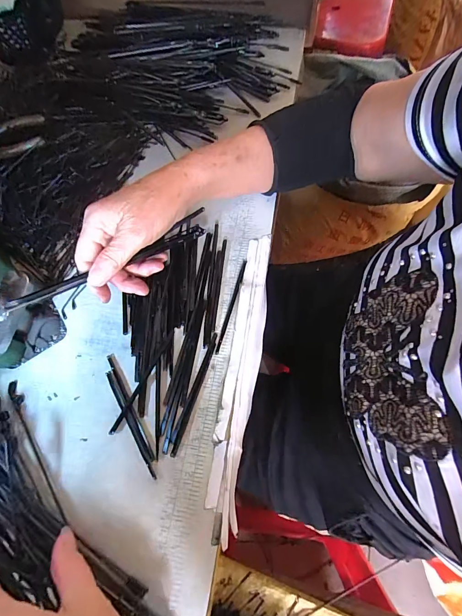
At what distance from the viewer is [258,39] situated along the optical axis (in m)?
0.445

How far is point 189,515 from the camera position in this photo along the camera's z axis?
9.70 inches

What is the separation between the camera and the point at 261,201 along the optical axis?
35.2 cm

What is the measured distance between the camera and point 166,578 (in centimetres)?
23.1

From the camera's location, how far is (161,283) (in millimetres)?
313

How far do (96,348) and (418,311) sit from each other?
0.895ft

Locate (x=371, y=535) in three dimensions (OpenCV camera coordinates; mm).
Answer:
(150, 243, 342)

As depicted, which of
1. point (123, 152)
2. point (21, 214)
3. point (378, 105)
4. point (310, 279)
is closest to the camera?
point (378, 105)

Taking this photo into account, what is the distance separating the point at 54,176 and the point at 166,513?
346mm

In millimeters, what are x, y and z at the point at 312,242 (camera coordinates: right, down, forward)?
(197, -158, 777)

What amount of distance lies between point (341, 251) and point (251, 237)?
0.508 m

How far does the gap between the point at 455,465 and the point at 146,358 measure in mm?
239

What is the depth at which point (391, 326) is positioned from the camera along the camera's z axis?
0.818 feet

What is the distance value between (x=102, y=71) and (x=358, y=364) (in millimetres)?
448

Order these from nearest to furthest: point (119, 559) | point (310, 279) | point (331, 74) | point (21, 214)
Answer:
point (119, 559), point (21, 214), point (310, 279), point (331, 74)

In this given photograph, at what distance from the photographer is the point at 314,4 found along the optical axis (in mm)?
487

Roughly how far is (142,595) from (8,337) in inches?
8.99

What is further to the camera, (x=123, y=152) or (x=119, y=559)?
(x=123, y=152)

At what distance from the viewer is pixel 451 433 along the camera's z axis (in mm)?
199

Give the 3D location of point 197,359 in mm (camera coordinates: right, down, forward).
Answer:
(-30, 47, 290)

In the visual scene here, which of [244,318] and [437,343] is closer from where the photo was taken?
[437,343]

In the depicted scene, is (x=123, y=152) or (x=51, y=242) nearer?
(x=51, y=242)

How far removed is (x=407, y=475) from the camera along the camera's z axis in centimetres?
21.7
